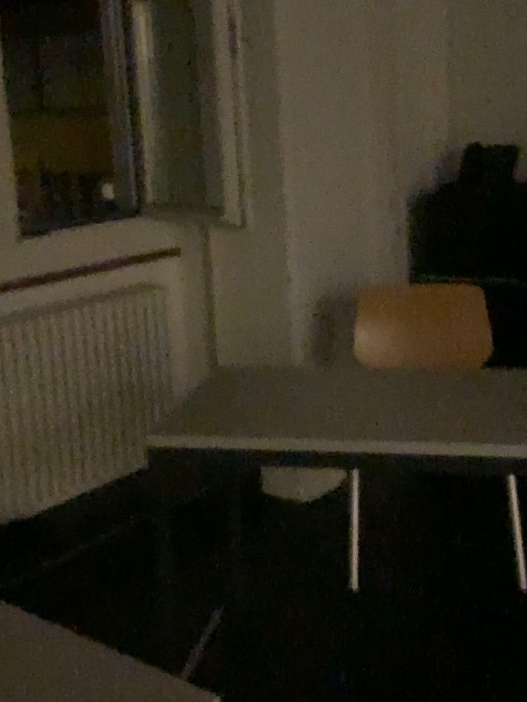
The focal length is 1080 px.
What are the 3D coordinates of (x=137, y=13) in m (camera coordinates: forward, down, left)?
(3.69, -1.17, 0.44)

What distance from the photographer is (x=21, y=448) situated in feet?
11.2

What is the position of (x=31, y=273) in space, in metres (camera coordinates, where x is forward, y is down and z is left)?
(3.50, -0.25, 0.75)

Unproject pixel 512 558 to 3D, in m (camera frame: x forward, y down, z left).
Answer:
(3.12, 0.59, -0.71)

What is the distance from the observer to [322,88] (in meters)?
3.80

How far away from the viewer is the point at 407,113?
13.9 feet

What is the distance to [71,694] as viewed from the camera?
4.52 feet

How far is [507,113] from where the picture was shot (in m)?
4.21

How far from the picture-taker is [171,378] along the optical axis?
12.7ft

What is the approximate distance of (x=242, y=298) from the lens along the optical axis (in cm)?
381

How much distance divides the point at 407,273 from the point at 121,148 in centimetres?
122

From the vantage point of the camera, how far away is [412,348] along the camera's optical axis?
135 inches

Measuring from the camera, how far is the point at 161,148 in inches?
148
